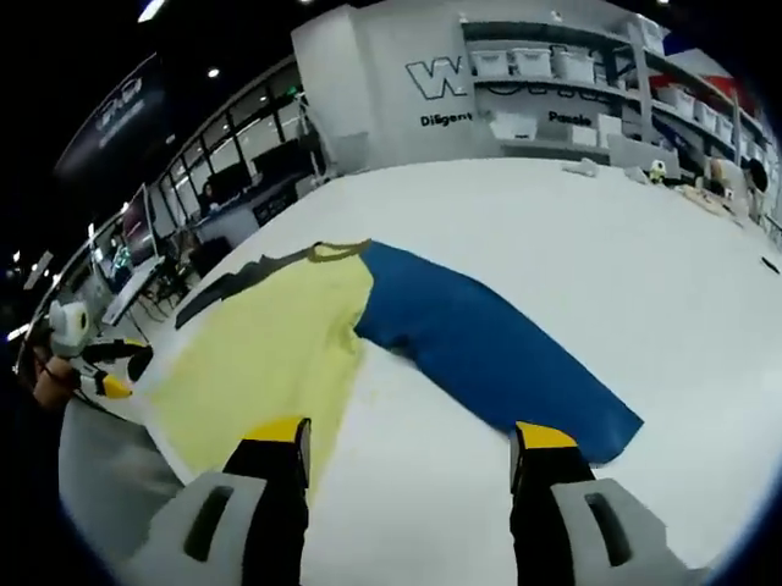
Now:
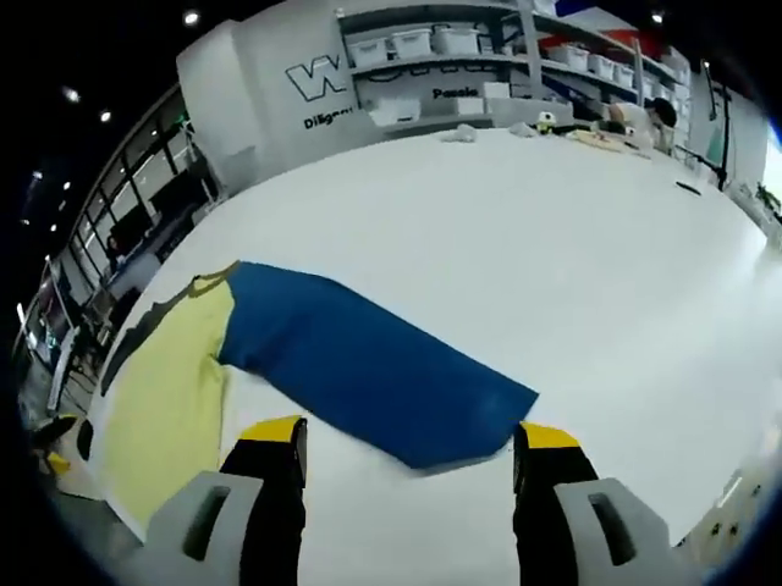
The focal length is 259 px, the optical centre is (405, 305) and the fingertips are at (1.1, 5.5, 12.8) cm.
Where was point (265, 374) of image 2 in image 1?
[412, 357]
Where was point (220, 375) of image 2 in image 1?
[356, 347]
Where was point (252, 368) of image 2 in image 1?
[398, 348]
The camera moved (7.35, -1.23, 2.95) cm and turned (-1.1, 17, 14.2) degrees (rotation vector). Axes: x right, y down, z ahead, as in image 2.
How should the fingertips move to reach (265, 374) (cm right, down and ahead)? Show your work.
In image 1: (412, 357)
Lens distortion: too large to triangulate
Depth ~ 20.5 cm
Right of the camera ~ -12.8 cm
Down from the camera ~ 6.3 cm
From the fingertips = (right, down, depth) - fingertips = (-12.8, 6.3, 20.5) - (1.1, 5.5, 12.8) = (-13.9, 0.8, 7.7) cm
Between the fingers? no
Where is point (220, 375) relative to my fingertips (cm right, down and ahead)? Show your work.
In image 1: (356, 347)
Lens distortion: too large to triangulate
Depth ~ 21.3 cm
Right of the camera ~ -19.5 cm
Down from the camera ~ 7.4 cm
From the fingertips = (right, down, depth) - fingertips = (-19.5, 7.4, 21.3) - (1.1, 5.5, 12.8) = (-20.6, 1.9, 8.5) cm
Between the fingers? no
